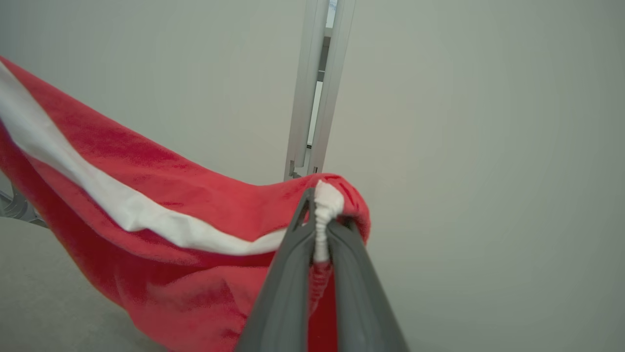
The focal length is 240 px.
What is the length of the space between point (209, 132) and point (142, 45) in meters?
0.243

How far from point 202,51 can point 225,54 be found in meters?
0.053

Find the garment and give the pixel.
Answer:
[146,196]

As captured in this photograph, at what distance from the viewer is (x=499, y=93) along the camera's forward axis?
0.382m

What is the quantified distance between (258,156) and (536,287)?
0.616m

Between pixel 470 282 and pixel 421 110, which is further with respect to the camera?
pixel 470 282

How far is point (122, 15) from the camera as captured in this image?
51.3cm

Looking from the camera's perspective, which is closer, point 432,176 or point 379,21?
point 379,21

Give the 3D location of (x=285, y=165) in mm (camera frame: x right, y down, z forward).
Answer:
(-56, -19, 517)

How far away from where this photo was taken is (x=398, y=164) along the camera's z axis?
0.455 meters

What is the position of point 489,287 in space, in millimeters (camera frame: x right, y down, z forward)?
(356, 227, 474)

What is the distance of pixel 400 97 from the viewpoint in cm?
42.3

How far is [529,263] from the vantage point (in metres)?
0.442

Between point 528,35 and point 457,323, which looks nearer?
point 528,35

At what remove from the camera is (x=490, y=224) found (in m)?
0.441

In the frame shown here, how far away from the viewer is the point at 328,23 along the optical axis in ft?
1.364

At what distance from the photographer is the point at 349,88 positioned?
1.450 feet

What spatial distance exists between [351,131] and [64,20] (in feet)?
2.473
